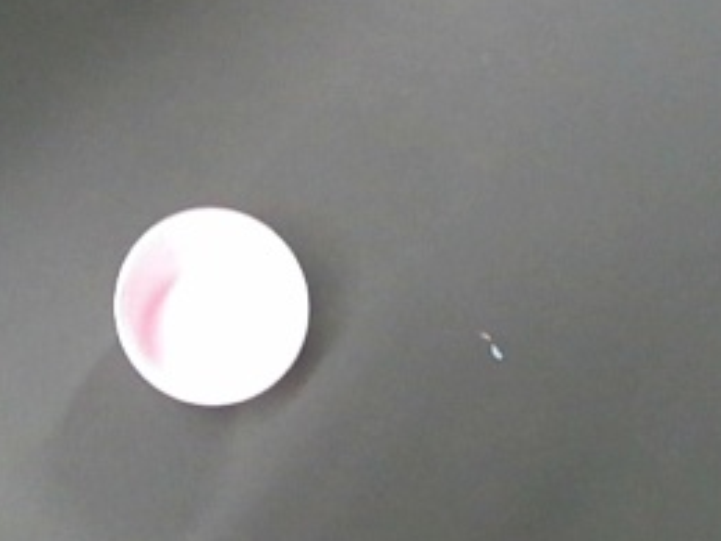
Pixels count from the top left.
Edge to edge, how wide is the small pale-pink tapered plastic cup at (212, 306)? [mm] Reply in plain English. My estimate is 78 mm.
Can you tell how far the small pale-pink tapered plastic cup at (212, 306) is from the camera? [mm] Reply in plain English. Somewhere near 454 mm.
